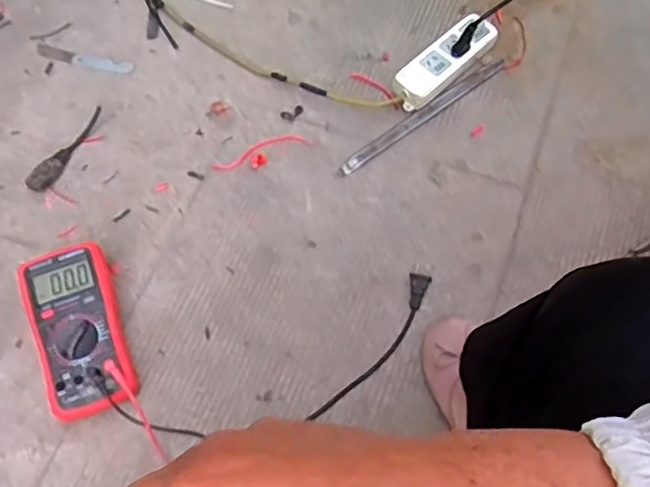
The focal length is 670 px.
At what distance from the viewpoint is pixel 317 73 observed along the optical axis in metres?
0.925

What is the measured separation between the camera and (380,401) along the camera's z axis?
0.731 m

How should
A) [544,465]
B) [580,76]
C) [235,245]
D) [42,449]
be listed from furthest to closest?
[580,76], [235,245], [42,449], [544,465]

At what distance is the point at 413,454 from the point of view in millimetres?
216

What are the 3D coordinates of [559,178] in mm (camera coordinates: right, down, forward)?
(301, -83, 841)

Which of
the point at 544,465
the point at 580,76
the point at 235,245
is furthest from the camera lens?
the point at 580,76

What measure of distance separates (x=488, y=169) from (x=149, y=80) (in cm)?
47.6

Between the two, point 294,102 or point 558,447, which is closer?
point 558,447

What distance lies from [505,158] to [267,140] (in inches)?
12.26

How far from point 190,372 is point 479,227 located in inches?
15.10

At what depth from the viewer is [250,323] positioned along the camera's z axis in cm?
77.6

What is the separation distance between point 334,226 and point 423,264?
0.120m

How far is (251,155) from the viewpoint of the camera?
34.02 inches

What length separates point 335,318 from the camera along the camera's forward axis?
0.777m

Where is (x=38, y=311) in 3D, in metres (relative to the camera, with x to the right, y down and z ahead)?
(-0.313, 0.074, 0.740)

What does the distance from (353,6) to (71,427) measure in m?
0.675

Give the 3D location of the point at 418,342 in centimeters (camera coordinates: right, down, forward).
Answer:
(10.8, 11.3, 76.3)

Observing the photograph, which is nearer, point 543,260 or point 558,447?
point 558,447

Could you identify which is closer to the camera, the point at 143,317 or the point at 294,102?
the point at 143,317

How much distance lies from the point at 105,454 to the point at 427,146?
1.741ft

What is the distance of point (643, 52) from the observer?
94.6cm

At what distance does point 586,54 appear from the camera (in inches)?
36.43

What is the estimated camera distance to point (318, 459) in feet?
0.698
